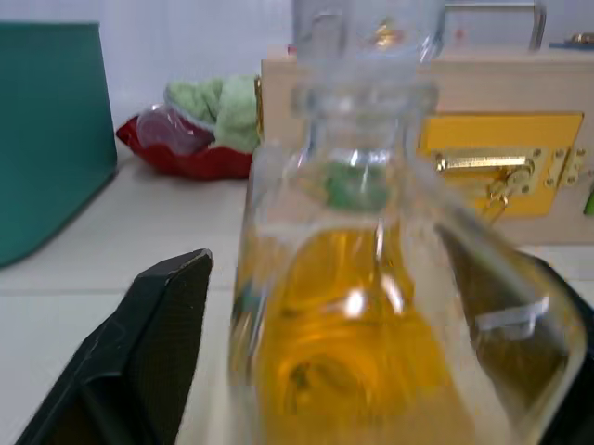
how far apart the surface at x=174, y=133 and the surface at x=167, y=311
36.8 cm

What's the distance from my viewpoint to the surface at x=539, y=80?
22.3 cm

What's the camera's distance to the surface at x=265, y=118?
22.5 cm

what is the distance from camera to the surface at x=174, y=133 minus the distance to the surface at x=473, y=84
17.6 cm

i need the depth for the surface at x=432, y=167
23.3 cm

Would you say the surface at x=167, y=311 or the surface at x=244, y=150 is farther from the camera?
The surface at x=244, y=150

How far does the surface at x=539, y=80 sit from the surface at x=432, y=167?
8.4 cm

